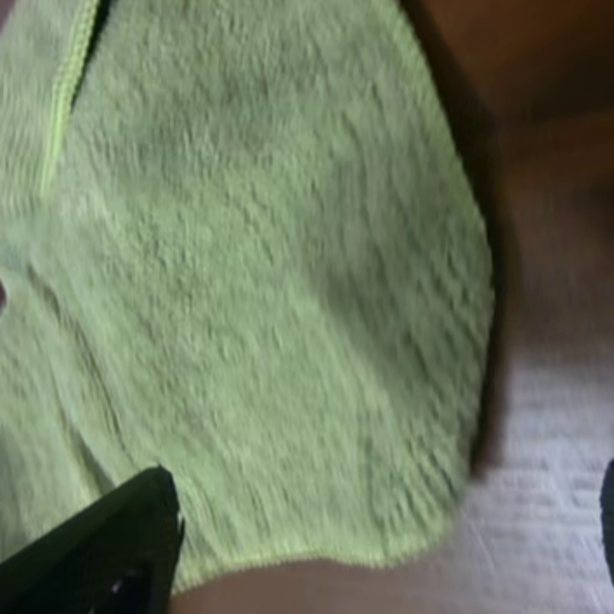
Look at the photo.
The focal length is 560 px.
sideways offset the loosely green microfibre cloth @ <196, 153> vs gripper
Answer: Left 0.041 meters
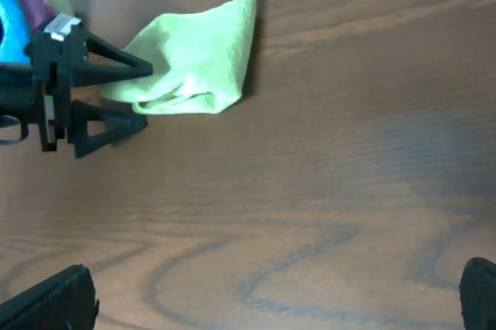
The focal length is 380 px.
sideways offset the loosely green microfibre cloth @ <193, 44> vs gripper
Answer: Left 0.081 meters
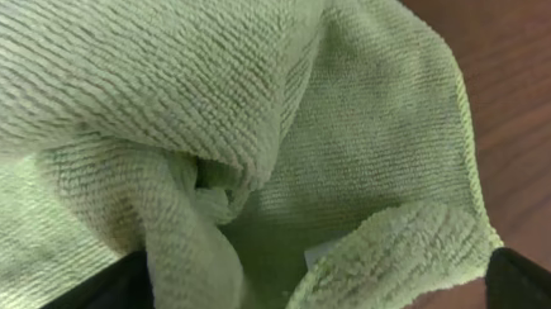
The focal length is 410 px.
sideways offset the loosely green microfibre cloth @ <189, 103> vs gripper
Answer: Left 0.028 meters
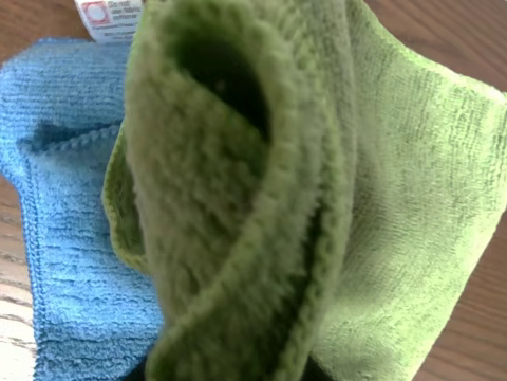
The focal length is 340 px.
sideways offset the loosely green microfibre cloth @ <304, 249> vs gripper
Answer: Right 0.016 meters
